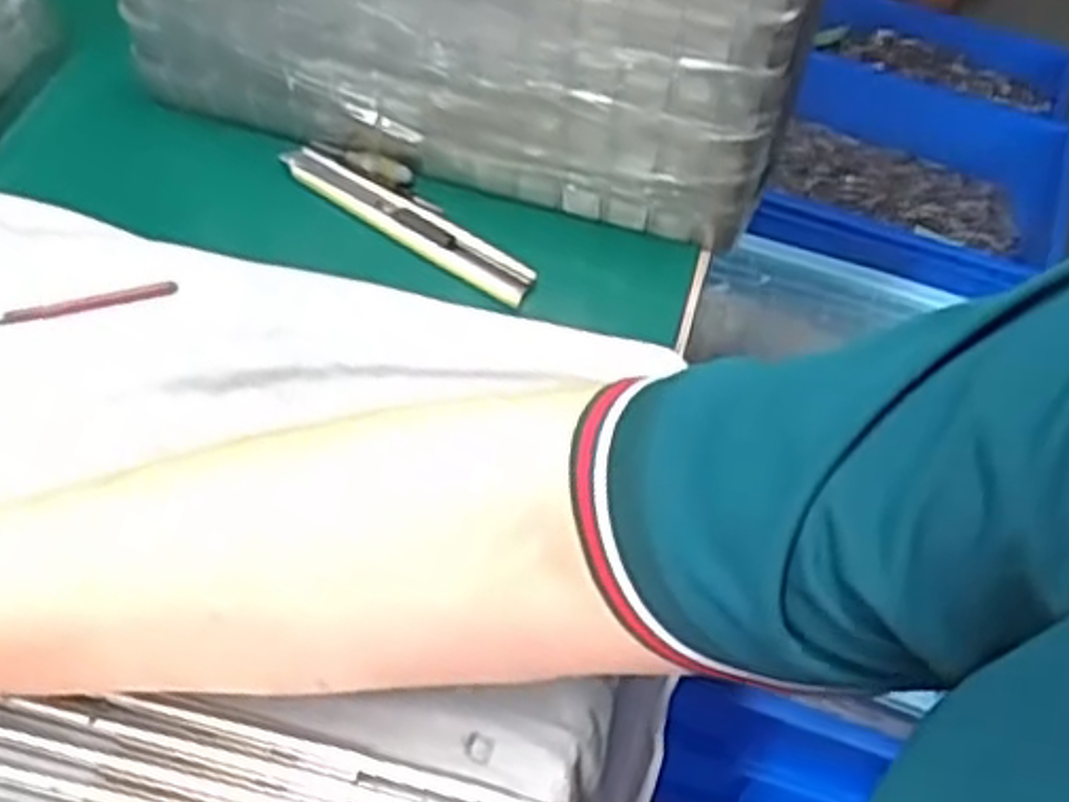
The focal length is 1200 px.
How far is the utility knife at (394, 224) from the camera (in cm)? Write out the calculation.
Edge pixels: (291, 152), (528, 294)
Physical size across the view ≈ 11.9 cm
Apparent size = √((528 - 291)² + (294 - 152)²) = 276 px
Distance = focal length · physical size / apparent size = 1200 · 11.9 / 276 = 51.7 cm
